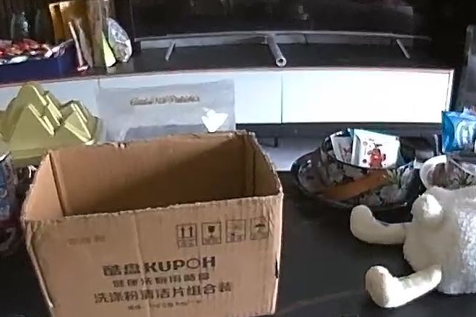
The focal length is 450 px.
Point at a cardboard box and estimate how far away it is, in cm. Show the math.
Pixel: (149, 232)
Endpoints: (27, 243), (281, 221)
Span in pixels = sqrt((281 - 27)^2 + (243 - 221)^2) = 255 px
Actual span ≈ 22.8 cm
Distance from the camera = focal length * actual span / span in pixels = 450 * 22.8 / 255 = 40.2 cm
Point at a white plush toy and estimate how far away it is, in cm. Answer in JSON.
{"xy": [466, 241], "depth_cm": 40.8}
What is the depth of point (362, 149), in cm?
59.4
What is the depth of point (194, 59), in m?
1.594
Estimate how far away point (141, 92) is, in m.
0.623
